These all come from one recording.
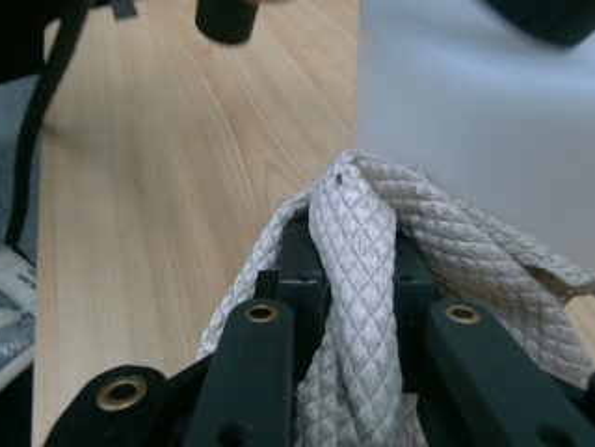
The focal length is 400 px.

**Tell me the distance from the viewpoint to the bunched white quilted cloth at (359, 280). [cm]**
About 7.8cm.

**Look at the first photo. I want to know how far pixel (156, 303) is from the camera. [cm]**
About 18.4cm.

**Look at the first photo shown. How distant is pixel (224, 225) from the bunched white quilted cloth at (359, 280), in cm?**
About 13.9cm.

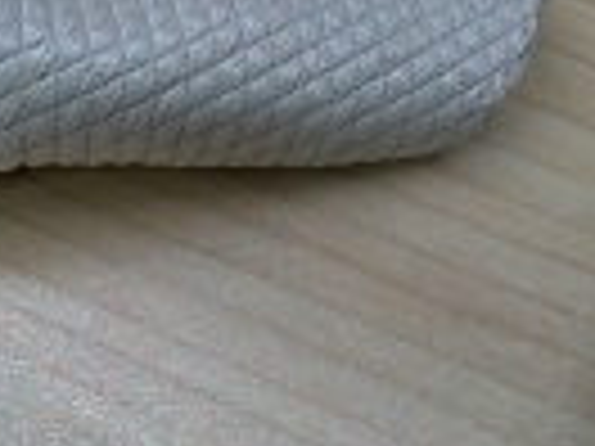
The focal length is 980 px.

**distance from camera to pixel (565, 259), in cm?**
About 11.5cm.

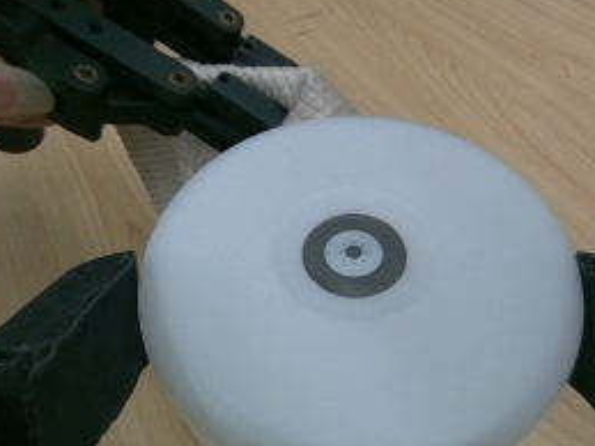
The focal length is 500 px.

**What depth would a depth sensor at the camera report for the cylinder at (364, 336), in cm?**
About 7.3cm.

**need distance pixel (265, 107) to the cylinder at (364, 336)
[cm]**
About 8.1cm.

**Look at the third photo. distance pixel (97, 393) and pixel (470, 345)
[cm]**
About 5.5cm.

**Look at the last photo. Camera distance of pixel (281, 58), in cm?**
About 14.5cm.

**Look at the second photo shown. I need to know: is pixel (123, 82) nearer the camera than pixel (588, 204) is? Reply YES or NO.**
YES.

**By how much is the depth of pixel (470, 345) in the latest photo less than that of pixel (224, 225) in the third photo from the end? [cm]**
13.8cm.

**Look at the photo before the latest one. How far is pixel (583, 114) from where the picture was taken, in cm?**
About 12.5cm.

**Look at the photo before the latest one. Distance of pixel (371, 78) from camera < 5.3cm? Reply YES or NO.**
NO.

